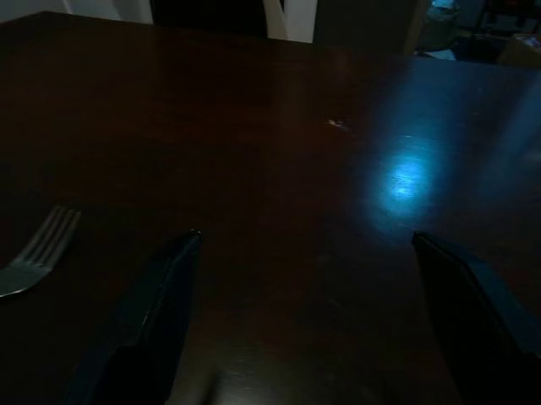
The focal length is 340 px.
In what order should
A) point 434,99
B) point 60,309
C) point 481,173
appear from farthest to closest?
point 434,99 > point 481,173 > point 60,309

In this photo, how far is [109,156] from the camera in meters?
0.275

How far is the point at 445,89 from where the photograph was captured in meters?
0.414

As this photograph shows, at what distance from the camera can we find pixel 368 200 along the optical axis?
24.9 centimetres

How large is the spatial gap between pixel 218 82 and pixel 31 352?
0.320m

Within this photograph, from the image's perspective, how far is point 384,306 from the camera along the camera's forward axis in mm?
181

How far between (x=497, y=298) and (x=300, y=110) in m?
0.304

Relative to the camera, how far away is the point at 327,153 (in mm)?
295

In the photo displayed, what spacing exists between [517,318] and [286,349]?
0.381 ft

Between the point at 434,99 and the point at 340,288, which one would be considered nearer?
the point at 340,288

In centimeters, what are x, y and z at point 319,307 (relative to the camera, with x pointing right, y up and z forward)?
(2.6, -5.8, 18.1)

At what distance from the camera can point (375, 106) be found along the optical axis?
36.7 cm

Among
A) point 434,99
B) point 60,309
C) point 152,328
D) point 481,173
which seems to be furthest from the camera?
point 434,99

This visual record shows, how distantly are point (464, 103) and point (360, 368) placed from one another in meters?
0.349

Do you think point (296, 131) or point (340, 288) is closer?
point (340, 288)

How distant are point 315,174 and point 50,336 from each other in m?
0.198

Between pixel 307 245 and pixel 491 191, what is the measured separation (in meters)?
0.161

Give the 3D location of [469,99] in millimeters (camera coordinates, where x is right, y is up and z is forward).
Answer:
(234, 117, 394)

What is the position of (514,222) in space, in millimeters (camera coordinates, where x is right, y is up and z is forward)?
(173, -16, 239)

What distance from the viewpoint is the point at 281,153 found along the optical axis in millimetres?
293

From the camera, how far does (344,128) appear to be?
328 millimetres

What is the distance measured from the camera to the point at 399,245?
0.217 meters

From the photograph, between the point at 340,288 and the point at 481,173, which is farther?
the point at 481,173
